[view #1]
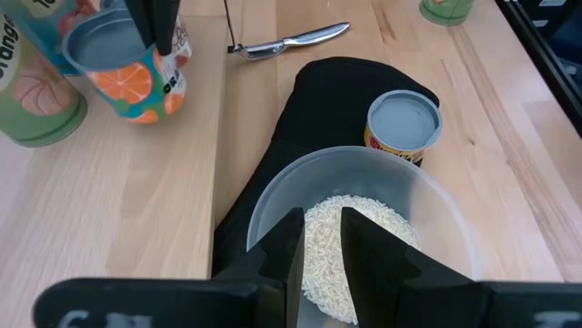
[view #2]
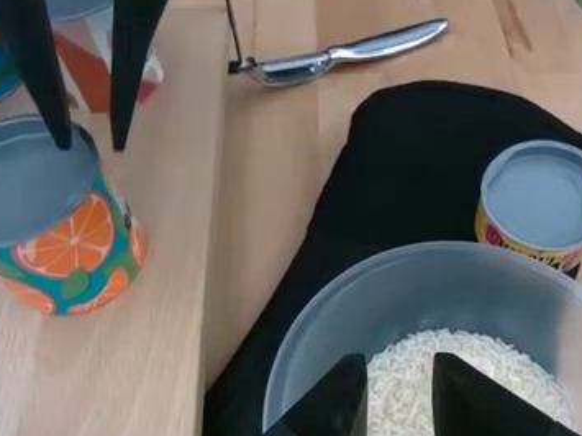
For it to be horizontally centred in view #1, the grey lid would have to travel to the left.
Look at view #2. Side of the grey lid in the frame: right.
